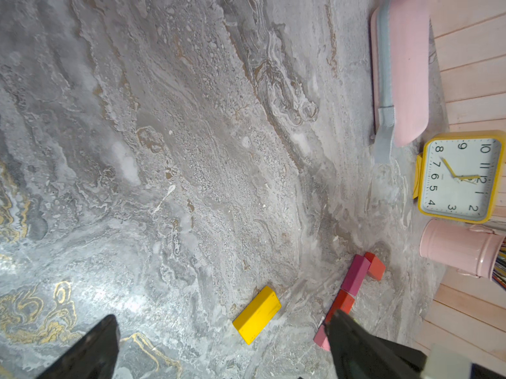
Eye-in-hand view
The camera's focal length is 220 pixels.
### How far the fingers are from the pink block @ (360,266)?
34.4 cm.

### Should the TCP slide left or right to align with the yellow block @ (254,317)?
Right.

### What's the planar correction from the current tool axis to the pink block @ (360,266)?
Right: 22.1 cm, down: 16.6 cm.

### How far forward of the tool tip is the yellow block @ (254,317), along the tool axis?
10.1 cm.

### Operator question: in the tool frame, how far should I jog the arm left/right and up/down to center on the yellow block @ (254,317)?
Right: 3.4 cm, down: 13.8 cm.

